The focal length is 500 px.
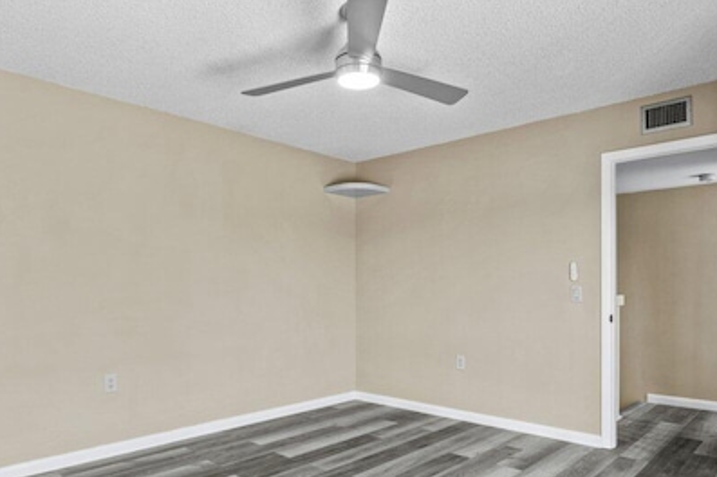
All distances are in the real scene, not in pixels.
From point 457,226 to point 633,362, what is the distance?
8.62ft

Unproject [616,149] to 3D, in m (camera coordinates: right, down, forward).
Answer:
(1.95, -0.66, 3.93)

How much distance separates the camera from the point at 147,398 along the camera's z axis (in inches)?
147

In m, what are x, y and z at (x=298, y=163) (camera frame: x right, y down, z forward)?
(-0.60, -0.72, 5.11)

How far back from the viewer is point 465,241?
4747 millimetres

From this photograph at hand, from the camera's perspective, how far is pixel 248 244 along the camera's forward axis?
15.0 ft

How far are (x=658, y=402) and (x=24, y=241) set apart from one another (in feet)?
19.7

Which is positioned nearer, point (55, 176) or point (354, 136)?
point (55, 176)

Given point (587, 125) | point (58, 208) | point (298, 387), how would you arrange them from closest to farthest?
point (58, 208) < point (587, 125) < point (298, 387)

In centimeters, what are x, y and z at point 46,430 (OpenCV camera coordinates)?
(-208, 129, 321)

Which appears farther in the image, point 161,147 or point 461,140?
point 461,140

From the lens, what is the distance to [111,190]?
3.71 metres

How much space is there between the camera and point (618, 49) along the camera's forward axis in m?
3.08

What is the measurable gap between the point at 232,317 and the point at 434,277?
1.97m

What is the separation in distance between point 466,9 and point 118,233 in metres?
2.77

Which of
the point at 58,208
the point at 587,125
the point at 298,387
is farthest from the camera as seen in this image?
the point at 298,387

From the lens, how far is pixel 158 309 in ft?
12.8

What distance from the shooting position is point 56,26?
278 centimetres

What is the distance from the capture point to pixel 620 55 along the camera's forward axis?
10.3 feet

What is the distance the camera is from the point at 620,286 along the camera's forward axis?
18.7 feet

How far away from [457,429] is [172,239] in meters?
2.87

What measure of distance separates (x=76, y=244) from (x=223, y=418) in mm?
1831
